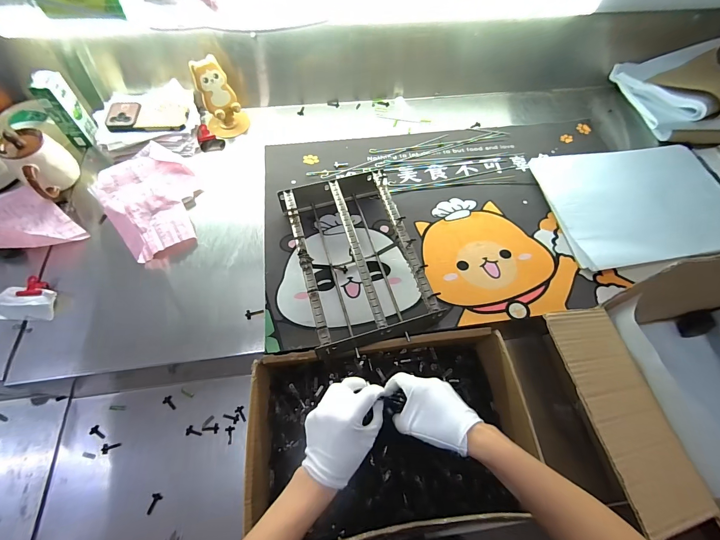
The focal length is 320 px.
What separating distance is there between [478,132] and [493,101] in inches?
5.28

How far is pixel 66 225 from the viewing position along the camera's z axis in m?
0.615

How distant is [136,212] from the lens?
1.980 feet

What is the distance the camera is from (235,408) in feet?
1.962

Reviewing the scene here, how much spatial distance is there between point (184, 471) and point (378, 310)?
441mm

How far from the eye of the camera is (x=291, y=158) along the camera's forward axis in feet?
2.306

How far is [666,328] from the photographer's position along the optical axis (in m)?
0.664

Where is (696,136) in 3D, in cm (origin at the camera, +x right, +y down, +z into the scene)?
(77.3, -30.6, 73.3)

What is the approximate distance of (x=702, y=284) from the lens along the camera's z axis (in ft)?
2.115

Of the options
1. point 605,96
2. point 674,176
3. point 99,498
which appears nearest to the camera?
point 99,498

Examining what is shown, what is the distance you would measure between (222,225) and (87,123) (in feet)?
1.326

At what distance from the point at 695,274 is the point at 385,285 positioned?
640 millimetres

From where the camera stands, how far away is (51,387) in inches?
23.72

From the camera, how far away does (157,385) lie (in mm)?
611

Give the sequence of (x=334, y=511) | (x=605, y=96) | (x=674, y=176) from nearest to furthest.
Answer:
(x=334, y=511), (x=674, y=176), (x=605, y=96)

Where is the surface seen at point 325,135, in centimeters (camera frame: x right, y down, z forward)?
(-8.3, -32.1, 76.4)

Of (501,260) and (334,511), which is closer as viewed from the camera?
(334,511)

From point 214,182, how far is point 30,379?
461 mm

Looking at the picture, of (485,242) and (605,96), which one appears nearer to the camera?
(485,242)

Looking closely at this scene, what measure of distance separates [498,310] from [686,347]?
1.437 feet

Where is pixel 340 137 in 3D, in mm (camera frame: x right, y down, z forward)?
(-46, -317, 761)

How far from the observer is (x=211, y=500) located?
0.535m

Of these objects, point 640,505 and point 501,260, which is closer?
point 640,505
